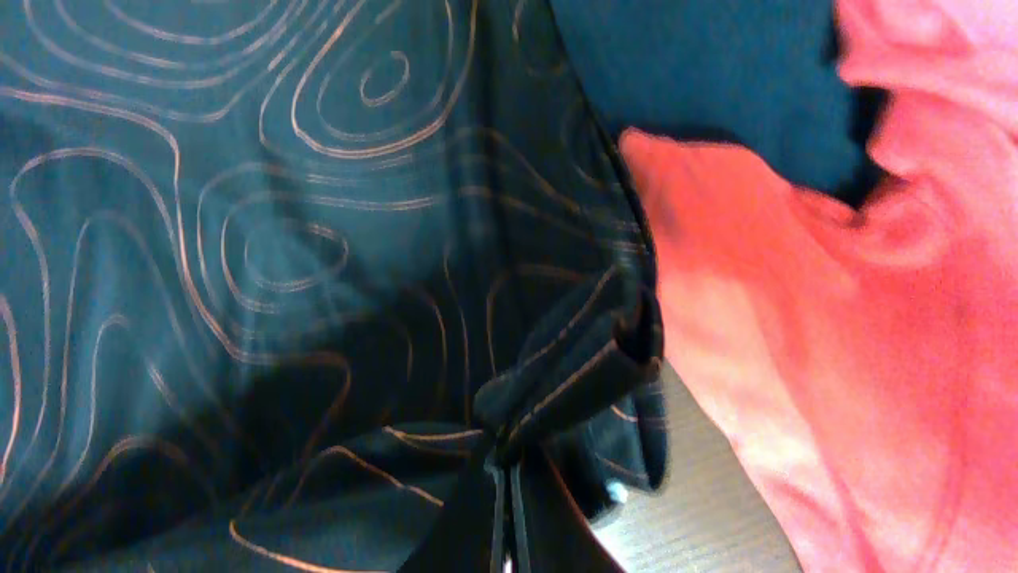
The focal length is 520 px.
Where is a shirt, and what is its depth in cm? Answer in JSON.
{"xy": [239, 239], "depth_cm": 22.9}
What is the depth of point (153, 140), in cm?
23.2
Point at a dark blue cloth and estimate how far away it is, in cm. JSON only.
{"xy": [699, 80], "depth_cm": 19.9}
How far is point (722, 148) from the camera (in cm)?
18.6
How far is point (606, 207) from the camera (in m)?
0.208
